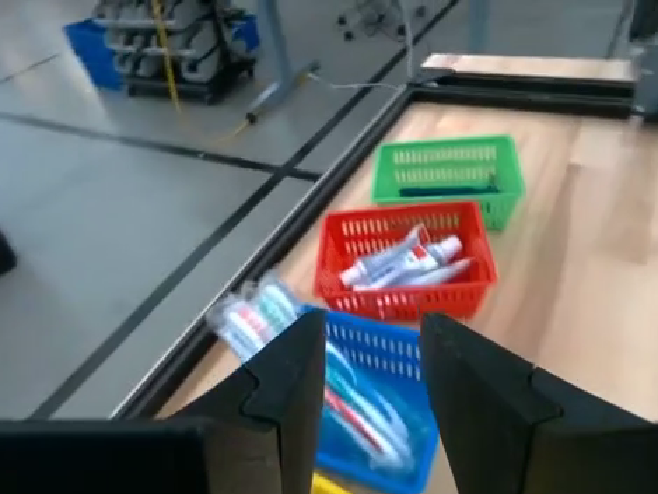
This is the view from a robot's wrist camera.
Measured left/right from the fingertips, the blue basket near (x=378, y=344) sits 1 inch to the right.
Measured along the approach axis, the fingertips are short of the blue basket near (x=378, y=344) by 9 inches.
Straight-line range from the fingertips to the red basket near (x=363, y=231): 14 inches.
